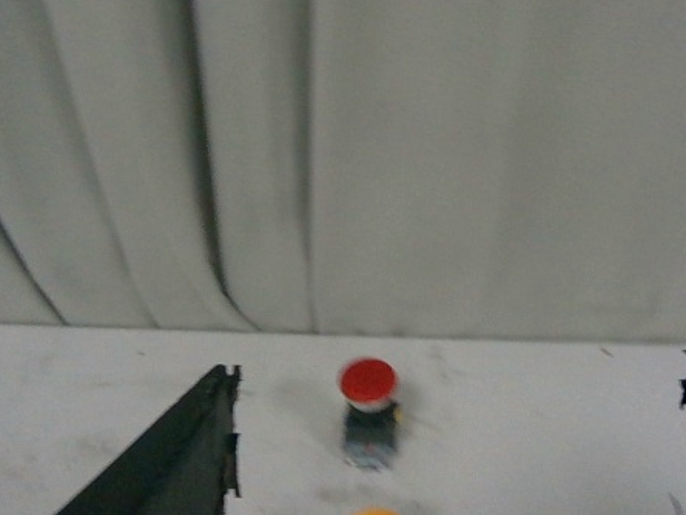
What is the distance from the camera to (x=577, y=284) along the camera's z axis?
44.3 cm

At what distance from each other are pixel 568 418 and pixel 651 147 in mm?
215

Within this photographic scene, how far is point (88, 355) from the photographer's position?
54.1cm

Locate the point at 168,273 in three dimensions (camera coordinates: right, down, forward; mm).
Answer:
(-137, 12, 498)

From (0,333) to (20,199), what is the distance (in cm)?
16.3

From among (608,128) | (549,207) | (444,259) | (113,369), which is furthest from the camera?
(113,369)

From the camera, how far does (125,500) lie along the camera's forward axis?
73mm

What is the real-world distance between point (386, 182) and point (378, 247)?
0.059 m

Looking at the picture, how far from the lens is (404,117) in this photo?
369 mm

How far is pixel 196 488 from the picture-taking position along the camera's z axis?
88 millimetres

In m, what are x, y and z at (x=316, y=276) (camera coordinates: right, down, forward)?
(-0.019, 0.014, 0.477)

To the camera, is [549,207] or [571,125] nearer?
[571,125]

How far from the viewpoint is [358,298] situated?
0.487m

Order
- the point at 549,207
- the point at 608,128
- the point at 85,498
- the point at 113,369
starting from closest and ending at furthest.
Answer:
the point at 85,498 < the point at 608,128 < the point at 549,207 < the point at 113,369

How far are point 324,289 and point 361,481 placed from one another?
14.5 cm

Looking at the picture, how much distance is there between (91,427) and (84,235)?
146 millimetres

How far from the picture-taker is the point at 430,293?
0.473 meters

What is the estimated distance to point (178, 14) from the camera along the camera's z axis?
0.354 meters

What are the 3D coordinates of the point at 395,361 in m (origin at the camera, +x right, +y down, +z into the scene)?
(0.044, 0.086, 0.514)

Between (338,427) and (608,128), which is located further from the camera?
(338,427)

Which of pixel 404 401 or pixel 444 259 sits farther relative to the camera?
pixel 404 401

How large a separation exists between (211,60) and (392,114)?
0.112 metres

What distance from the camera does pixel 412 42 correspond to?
0.337 metres
